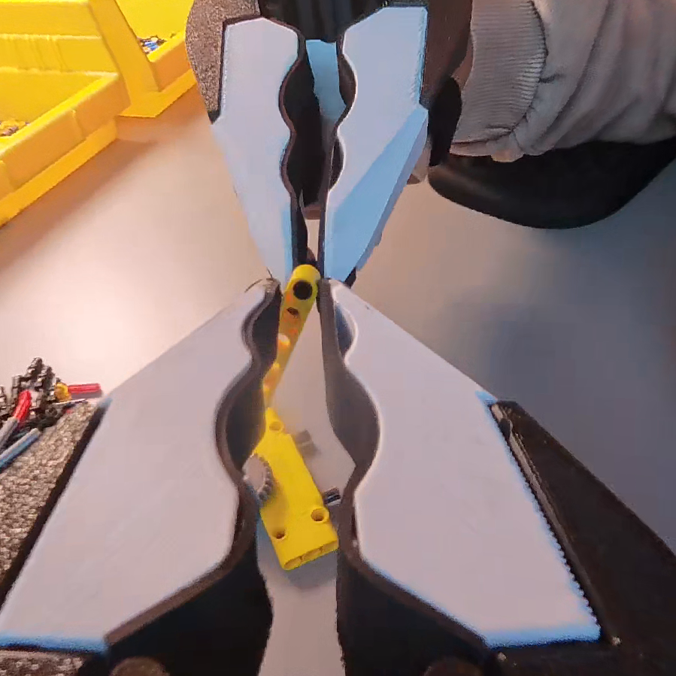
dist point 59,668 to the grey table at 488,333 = 10.6 in
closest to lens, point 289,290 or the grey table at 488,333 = point 289,290
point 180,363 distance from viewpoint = 4.1 in
